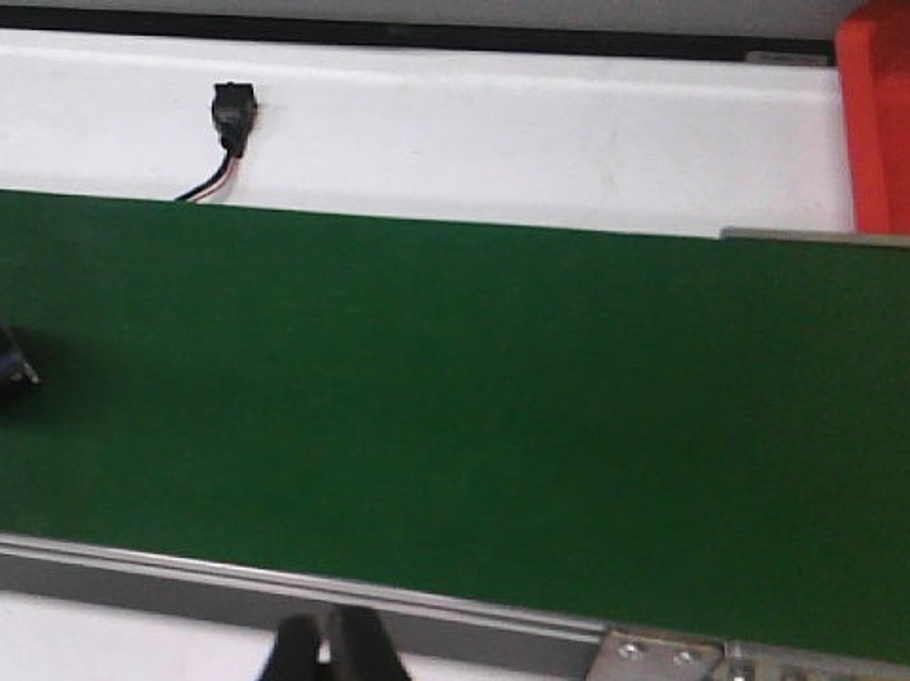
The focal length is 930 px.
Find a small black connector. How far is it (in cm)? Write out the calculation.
Pixel: (235, 104)
Endpoints: (234, 84), (234, 157)
Size in pixels = 157 − 84 = 73 px
Real size ≈ 3.8 cm
Depth = focal length × real size ÷ size in pixels = 930 × 3.8 ÷ 73 = 48.4 cm
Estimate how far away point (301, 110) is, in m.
0.49
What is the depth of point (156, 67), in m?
0.52
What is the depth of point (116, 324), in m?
0.35
